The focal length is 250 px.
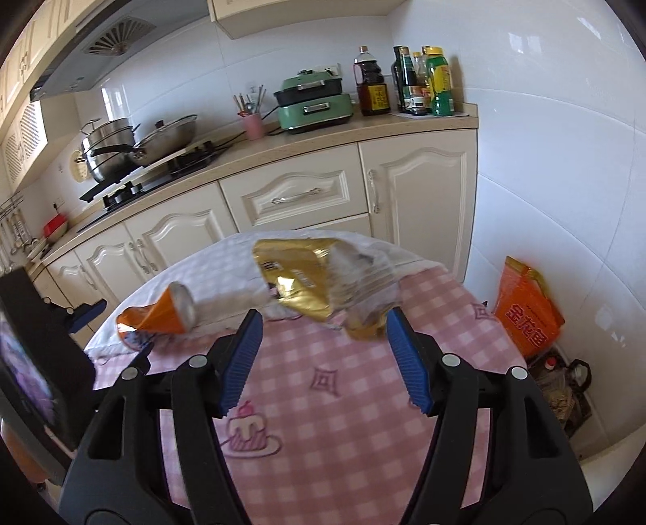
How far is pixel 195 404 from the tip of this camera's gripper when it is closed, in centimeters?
8.5

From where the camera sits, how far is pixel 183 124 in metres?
0.758

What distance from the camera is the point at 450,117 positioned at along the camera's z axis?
621 mm

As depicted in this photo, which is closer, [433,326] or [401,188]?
[433,326]

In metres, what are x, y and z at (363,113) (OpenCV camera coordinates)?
(0.150, -0.519, 0.849)

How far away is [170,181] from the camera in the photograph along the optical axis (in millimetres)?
701

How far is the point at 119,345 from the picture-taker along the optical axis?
0.240 m

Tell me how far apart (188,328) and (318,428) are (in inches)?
6.77

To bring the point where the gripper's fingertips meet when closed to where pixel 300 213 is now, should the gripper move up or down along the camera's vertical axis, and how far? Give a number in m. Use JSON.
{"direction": "up", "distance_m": 0.143}

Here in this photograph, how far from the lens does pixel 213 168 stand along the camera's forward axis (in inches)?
24.61

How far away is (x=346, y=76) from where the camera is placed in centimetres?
97.4

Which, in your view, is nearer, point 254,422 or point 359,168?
point 254,422

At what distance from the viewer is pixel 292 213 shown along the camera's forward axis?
73.6 cm

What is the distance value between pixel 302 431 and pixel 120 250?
3.122 ft

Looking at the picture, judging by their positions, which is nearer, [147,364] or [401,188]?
[147,364]

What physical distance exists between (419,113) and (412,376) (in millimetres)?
827

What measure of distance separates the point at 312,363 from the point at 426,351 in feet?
0.462

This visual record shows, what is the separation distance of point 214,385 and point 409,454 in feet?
0.459

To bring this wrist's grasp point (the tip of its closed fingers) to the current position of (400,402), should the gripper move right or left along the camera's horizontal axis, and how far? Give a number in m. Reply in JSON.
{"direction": "right", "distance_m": 0.054}

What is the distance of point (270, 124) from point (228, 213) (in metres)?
0.557

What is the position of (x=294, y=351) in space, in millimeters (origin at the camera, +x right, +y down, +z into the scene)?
(-27, 92, 211)

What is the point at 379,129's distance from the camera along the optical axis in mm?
624

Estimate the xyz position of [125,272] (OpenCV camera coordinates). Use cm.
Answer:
(-80.2, 9.6, 76.9)

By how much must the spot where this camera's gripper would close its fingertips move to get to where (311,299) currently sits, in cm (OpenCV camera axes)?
(-1.3, 0.7, 8.7)

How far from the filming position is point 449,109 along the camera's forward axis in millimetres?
633

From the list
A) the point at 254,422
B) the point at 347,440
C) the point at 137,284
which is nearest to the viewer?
the point at 347,440

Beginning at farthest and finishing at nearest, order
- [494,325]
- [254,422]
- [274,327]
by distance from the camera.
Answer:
1. [274,327]
2. [494,325]
3. [254,422]
